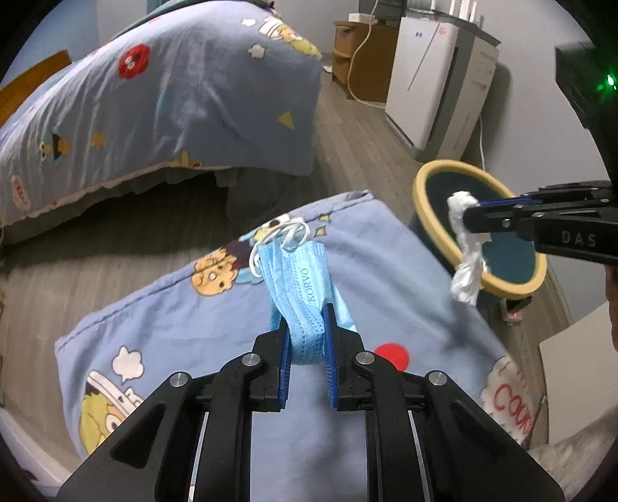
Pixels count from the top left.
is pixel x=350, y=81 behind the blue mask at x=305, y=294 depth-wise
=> Yes
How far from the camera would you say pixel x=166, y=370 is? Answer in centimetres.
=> 18.6 centimetres
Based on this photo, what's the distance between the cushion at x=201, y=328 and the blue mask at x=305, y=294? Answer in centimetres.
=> 14.6 centimetres
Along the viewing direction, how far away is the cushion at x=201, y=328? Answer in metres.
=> 0.213 metres
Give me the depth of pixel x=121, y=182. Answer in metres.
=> 0.429 metres
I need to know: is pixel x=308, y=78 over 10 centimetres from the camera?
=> Yes
